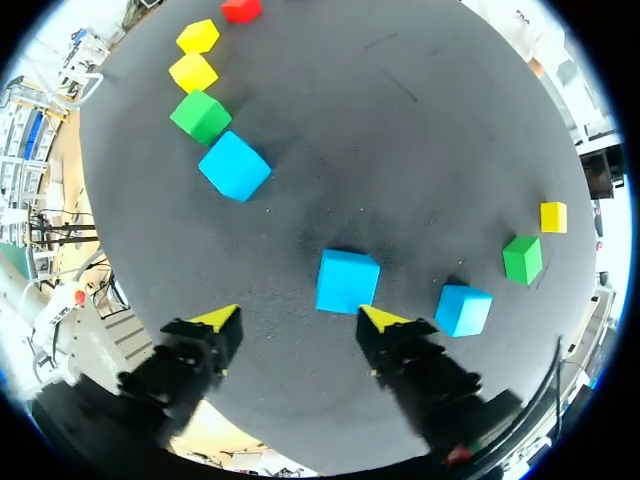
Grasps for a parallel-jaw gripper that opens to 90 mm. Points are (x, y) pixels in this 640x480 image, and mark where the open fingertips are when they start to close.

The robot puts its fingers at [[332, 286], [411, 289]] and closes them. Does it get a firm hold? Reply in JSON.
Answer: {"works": false, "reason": "finger_hits_object"}

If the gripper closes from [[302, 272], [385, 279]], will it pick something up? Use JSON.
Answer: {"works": true}

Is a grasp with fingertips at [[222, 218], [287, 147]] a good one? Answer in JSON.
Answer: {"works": true}

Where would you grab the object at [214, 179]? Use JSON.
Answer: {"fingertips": [[208, 201], [274, 137]]}

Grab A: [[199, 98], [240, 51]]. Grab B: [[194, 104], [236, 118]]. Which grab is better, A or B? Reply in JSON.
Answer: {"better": "B", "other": "finger_hits_object"}

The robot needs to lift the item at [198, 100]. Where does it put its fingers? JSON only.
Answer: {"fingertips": [[184, 151], [229, 92]]}

